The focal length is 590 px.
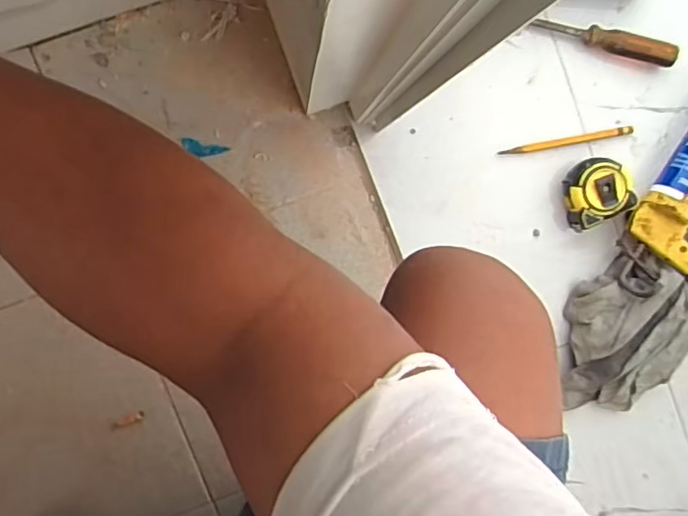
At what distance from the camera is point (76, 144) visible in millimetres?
238

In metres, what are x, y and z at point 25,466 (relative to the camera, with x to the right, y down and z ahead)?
(-0.365, 0.239, 0.678)

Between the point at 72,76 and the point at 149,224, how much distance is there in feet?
1.638

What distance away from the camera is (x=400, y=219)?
678 millimetres

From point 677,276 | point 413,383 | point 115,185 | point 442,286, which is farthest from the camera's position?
point 677,276

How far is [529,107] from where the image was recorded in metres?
0.670

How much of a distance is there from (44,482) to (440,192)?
1.851 ft

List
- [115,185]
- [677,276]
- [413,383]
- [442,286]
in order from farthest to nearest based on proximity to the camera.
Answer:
[677,276] → [442,286] → [115,185] → [413,383]

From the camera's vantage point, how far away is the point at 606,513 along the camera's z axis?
2.392ft

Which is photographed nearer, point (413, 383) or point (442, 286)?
point (413, 383)

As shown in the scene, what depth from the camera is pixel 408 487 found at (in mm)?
186

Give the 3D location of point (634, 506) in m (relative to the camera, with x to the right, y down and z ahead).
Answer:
(0.341, 0.292, 0.715)

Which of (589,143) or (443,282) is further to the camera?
(589,143)

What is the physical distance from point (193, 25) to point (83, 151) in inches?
18.08

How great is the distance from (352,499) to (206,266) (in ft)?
0.333

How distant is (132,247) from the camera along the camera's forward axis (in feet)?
0.768

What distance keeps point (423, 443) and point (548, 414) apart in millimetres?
219

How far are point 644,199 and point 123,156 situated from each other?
1.951 ft

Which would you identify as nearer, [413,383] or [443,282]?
[413,383]

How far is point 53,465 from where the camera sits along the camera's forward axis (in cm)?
68.3

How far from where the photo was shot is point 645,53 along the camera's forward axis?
64.5cm

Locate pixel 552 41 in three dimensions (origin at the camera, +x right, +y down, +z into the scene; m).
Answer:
(0.234, -0.244, 0.666)

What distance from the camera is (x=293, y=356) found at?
0.726 ft
